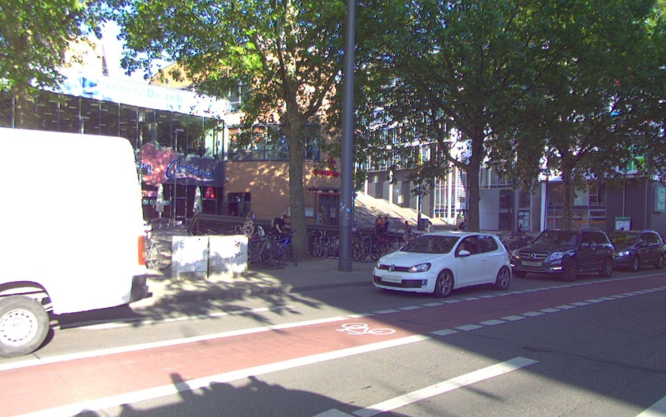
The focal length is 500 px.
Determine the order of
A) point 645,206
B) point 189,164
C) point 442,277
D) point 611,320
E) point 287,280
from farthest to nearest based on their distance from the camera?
point 645,206 → point 189,164 → point 287,280 → point 442,277 → point 611,320

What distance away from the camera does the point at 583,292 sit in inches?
486

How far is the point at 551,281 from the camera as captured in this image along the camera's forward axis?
48.8 ft

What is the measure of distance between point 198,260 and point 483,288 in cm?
712

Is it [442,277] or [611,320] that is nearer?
[611,320]

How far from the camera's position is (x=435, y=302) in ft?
33.7

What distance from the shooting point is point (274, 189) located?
147 ft

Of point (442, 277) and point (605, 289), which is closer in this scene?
point (442, 277)

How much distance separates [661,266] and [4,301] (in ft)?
80.4

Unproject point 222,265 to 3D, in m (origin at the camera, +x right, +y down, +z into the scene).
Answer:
(-2.78, 1.37, 12.42)

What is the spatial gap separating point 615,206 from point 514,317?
54.9m

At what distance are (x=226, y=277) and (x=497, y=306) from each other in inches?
244

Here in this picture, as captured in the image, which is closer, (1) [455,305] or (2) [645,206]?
(1) [455,305]

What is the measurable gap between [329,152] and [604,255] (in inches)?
385

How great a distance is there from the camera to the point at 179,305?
30.0 feet

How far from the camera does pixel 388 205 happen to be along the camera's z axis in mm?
74434

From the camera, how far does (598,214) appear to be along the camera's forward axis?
58.2 m

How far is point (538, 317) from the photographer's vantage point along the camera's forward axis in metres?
8.78

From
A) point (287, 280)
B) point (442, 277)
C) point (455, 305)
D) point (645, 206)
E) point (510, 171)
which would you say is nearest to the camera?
point (455, 305)

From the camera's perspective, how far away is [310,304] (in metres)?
9.69

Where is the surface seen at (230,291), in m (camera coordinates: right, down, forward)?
(-2.20, 1.71, 10.64)

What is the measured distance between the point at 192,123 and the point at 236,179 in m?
8.01

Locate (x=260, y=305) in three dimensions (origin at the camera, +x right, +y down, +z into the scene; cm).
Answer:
(-137, 175, 935)
